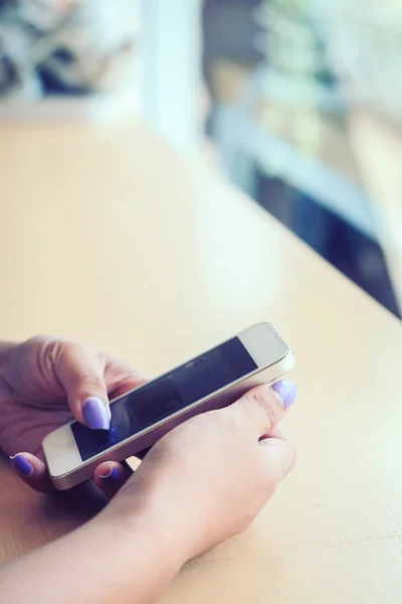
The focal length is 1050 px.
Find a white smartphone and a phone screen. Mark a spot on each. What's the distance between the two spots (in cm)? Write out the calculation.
White smartphone: at (169, 404), depth ≈ 46.2 cm
Phone screen: at (166, 396), depth ≈ 46.8 cm
Offset across the image ≈ 0.3 cm
Depth offset = 46.8 - 46.2 = 0.6 cm
Distance = √(offset across the image² + depth offset²) = √(0.3² + 0.6²) = 0.7 cm
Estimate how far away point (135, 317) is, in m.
0.626
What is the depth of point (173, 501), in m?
0.408
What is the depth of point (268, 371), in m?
0.457
